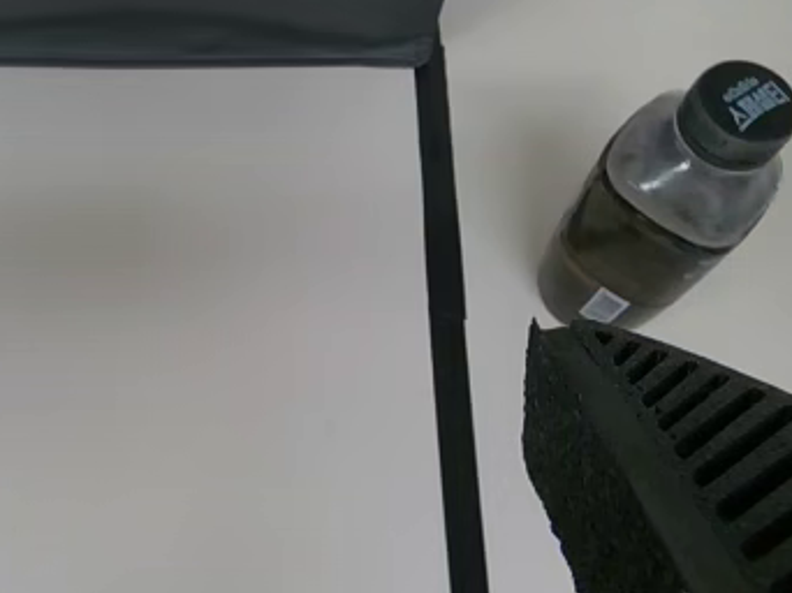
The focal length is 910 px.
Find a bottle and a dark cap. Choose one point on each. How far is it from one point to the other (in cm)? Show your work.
Bottle: pixel (688, 174), depth ≈ 34.9 cm
Dark cap: pixel (739, 112), depth ≈ 33.0 cm
Difference across the image ≈ 2.3 cm
Depth difference = 34.9 − 33.0 = 1.9 cm
Total distance = √(difference across the image² + depth difference²) = √(2.3² + 1.9²) = 3.0 cm
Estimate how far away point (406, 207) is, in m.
0.498
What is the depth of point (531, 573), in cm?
41.8
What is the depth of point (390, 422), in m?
0.445
